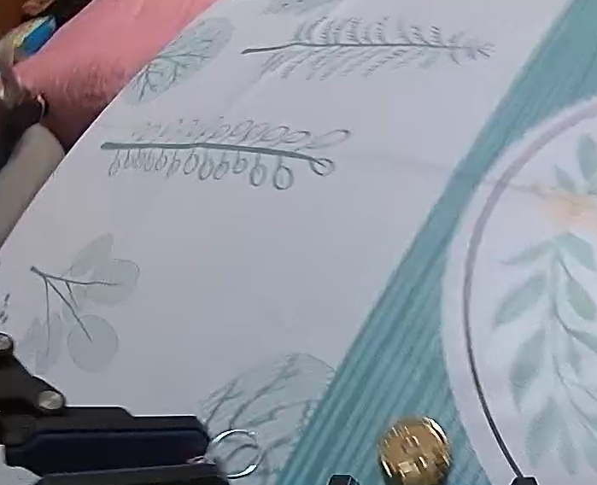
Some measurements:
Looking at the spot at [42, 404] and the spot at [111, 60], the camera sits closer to the spot at [42, 404].
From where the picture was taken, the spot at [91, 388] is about 201 millimeters away.
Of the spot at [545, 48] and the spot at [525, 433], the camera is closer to the spot at [525, 433].
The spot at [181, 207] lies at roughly 242 millimeters from the camera.
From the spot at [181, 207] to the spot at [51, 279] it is 91 millimeters.
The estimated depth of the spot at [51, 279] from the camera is 267 millimeters.
